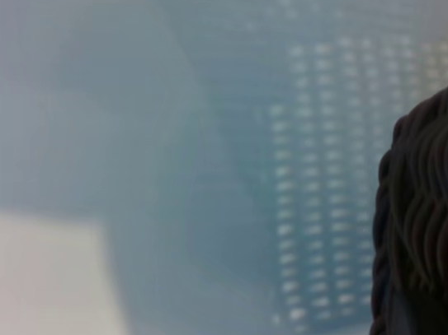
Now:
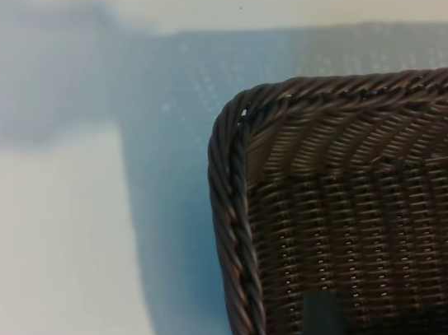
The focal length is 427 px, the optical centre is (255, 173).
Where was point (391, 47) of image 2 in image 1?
out of view
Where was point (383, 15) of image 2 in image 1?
out of view
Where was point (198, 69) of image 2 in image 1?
out of view
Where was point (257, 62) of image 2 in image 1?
out of view
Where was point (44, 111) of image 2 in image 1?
out of view
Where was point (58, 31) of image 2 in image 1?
out of view
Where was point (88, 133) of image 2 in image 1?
out of view
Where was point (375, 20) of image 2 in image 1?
out of view
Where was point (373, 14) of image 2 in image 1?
out of view
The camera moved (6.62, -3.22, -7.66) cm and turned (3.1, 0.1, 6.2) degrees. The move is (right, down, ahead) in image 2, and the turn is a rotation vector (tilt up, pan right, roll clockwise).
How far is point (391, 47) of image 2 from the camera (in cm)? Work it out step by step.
Match in image 1: out of view, so can't triangulate
Depth by eye ~ 25.2 cm
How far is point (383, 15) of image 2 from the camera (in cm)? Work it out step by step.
Match in image 1: out of view, so can't triangulate
Depth by eye ~ 25.3 cm
